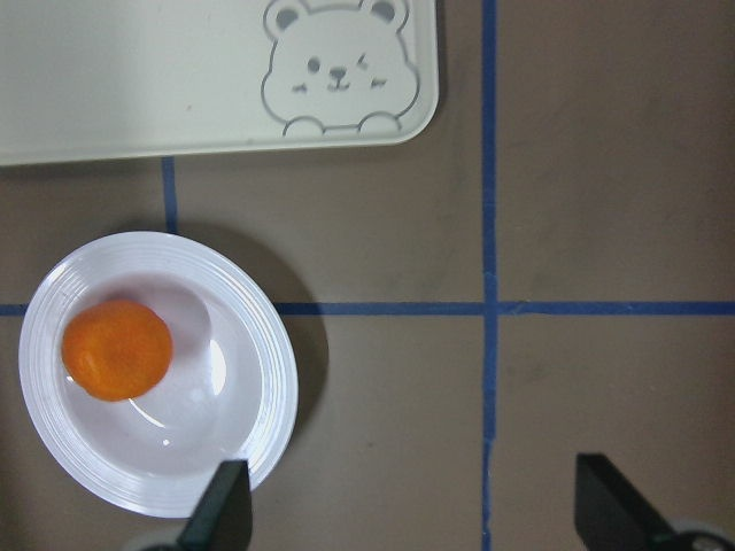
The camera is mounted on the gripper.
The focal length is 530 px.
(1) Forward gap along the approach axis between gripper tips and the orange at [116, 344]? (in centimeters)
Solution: Something like 20.3 cm.
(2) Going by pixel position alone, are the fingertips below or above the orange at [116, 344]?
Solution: The fingertips appear below the orange at [116, 344] in the photo.
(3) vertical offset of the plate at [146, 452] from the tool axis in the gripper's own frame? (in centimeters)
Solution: It's 11.4 cm down.
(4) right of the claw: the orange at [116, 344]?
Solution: no
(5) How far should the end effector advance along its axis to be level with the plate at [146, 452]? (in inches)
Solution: That'd be 10.1 in.
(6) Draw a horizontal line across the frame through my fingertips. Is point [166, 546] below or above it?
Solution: Point [166, 546] appears below the fingertips in the frame.
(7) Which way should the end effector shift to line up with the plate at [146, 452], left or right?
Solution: I'm going with left.
